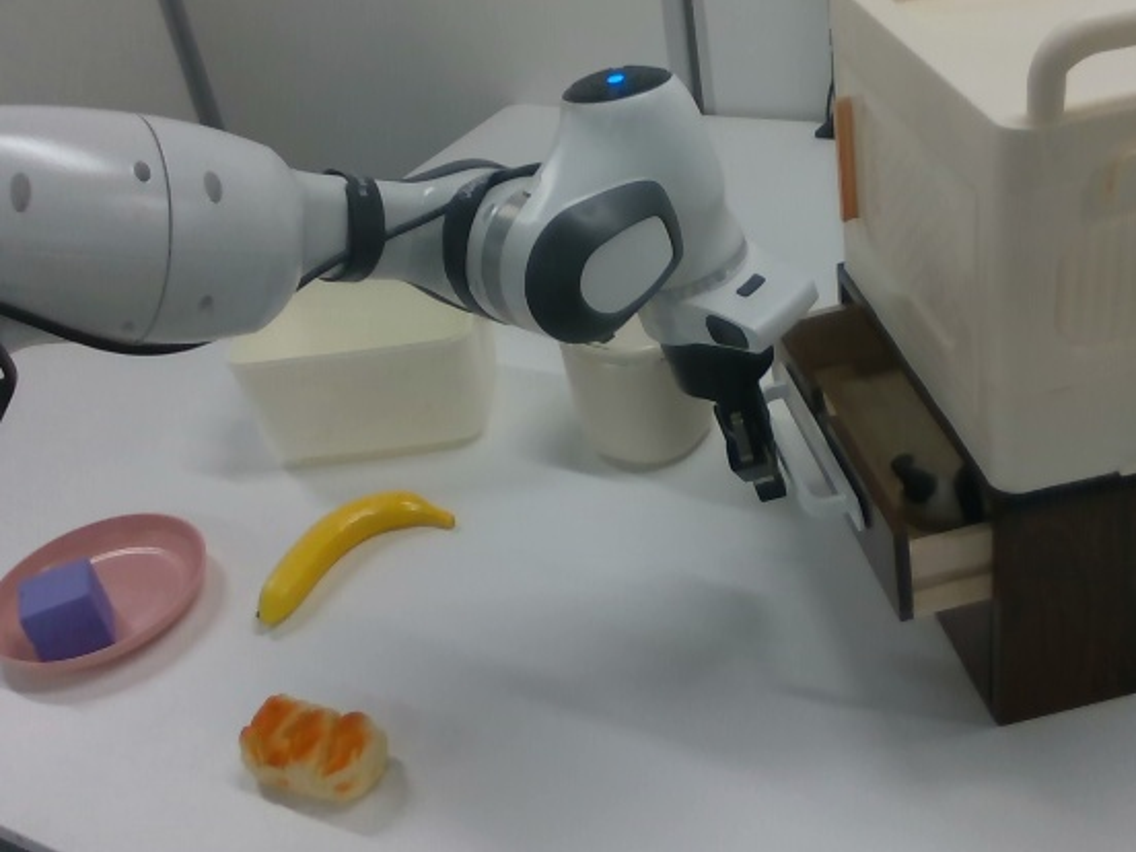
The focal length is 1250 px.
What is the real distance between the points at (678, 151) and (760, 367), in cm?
17.8
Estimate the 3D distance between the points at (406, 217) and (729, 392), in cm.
24.9
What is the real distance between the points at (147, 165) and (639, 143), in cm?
29.1
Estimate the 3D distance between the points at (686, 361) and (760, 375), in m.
0.05
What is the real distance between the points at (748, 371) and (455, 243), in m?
0.22
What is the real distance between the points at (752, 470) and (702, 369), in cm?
8.9
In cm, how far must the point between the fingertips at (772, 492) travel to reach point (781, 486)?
1.5
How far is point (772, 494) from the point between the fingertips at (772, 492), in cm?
1.7
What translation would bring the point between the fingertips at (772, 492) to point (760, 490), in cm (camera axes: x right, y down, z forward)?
-1.1, -0.3, -2.1
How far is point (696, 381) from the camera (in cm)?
86.4
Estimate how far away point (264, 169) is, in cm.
59.5
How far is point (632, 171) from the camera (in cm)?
74.6
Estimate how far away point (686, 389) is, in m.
0.88
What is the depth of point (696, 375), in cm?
86.1
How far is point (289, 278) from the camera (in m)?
0.61
